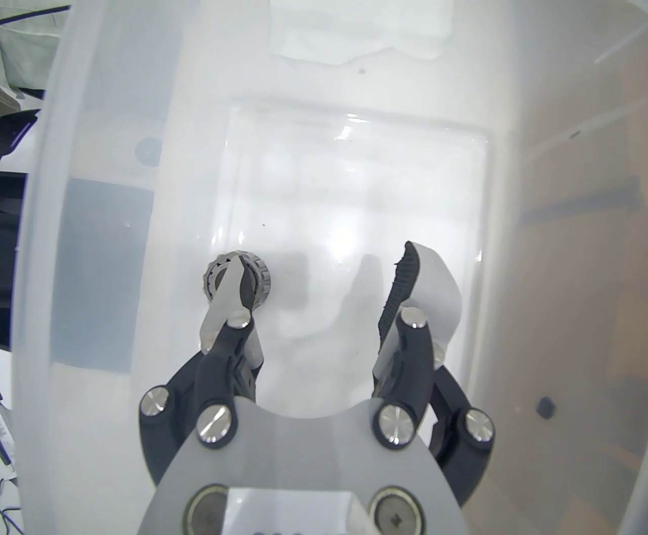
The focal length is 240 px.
### Could you check which is nearer to the camera, the spot at (470, 85) or the spot at (532, 491)? Reply in plain English.
The closer one is the spot at (532, 491).

### Find the distance between the spot at (290, 394) and the camera. Reply in plain English.
The depth is 0.148 m.

### Measure the spot at (470, 85) to the spot at (107, 154), straight line. Reply in plain English.
Roughly 0.246 m in a straight line.

### how far apart the spot at (532, 491) and the spot at (382, 171)
Reply in plain English.
Straight line: 0.185 m.

### If I'm looking through this camera, how far away is the spot at (381, 20)? Reply in plain English.
That's 0.153 m.

### Q: distance between the spot at (118, 314) and the spot at (381, 20)? Reply in plain English.
Best guess: 0.261 m.

### Check whether the distance from the camera to the spot at (382, 171) exceeds 0.091 m. Answer yes or no.
yes

### does the spot at (118, 314) sit further than 0.32 m away from the lens
Answer yes or no.
no

